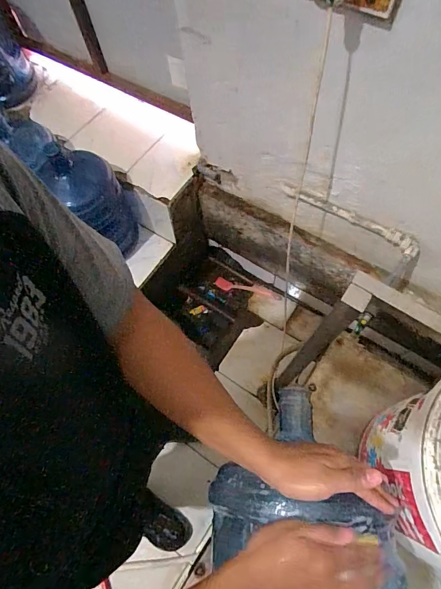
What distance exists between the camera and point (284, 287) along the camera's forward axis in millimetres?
1556

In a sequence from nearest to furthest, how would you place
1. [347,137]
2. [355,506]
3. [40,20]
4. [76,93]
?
1. [355,506]
2. [347,137]
3. [40,20]
4. [76,93]

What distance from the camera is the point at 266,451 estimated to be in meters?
0.41

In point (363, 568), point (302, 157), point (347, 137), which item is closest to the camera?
point (363, 568)

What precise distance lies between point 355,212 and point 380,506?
2.587ft

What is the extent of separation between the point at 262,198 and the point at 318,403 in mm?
735

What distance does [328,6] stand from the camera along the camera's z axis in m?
0.63

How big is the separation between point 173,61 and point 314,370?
94.7 cm

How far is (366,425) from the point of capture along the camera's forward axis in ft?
2.24

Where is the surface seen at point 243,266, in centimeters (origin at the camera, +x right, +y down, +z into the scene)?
(10.4, -12.5, 160.2)

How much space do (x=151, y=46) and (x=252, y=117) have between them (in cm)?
40.5

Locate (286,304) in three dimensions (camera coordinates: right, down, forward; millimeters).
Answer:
(298, 47, 1605)

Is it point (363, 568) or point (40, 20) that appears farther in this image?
point (40, 20)

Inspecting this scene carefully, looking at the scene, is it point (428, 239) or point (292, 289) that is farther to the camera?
point (292, 289)

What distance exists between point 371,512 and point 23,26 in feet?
5.77

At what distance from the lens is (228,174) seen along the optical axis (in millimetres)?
1205

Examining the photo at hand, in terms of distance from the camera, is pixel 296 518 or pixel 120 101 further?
pixel 120 101

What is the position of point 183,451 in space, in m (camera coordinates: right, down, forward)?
(-0.140, 0.593, 1.352)

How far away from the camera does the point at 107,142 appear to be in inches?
58.35

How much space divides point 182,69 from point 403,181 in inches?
27.48

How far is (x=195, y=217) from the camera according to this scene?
4.651 ft

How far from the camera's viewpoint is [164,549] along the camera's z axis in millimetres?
1163

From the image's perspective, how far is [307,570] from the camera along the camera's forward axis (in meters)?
0.36
